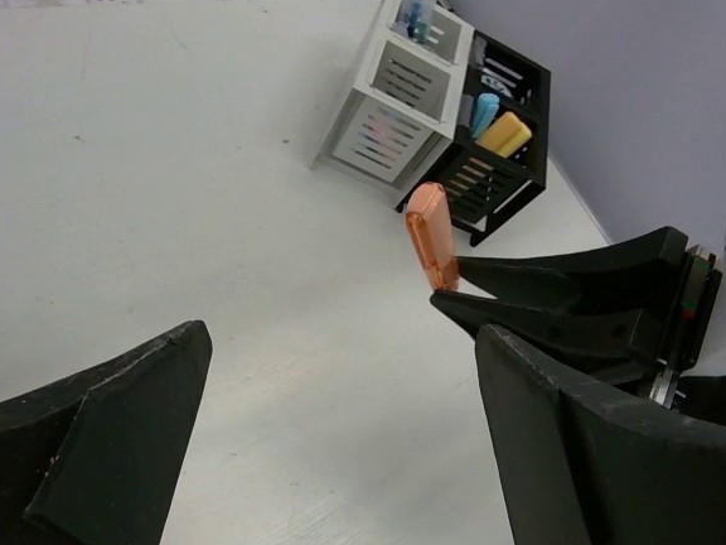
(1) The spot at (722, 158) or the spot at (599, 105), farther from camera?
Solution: The spot at (599, 105).
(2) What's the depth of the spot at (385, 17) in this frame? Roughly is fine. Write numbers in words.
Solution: Five hundred eight millimetres.
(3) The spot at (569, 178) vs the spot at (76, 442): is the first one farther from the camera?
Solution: Yes.
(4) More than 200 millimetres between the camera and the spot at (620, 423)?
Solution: No.
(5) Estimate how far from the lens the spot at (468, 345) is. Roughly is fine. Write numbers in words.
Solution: Five hundred thirty-nine millimetres.
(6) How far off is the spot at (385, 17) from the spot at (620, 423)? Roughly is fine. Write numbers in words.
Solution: Five hundred twenty millimetres.
